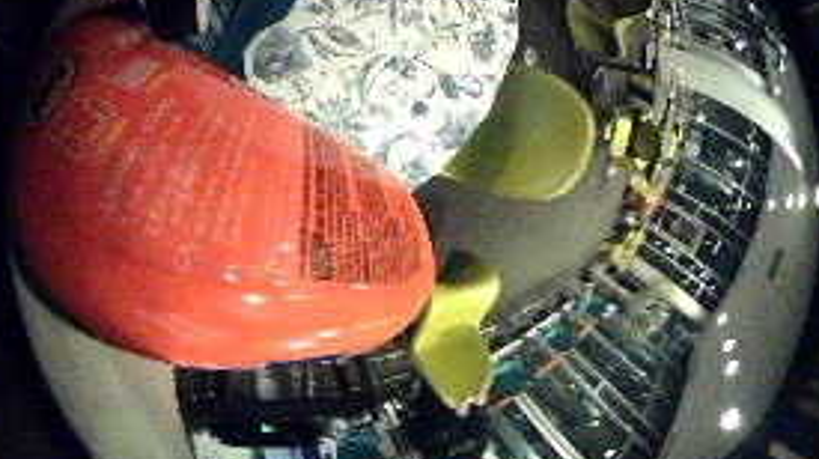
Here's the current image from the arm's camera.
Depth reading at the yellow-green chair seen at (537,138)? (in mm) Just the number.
639
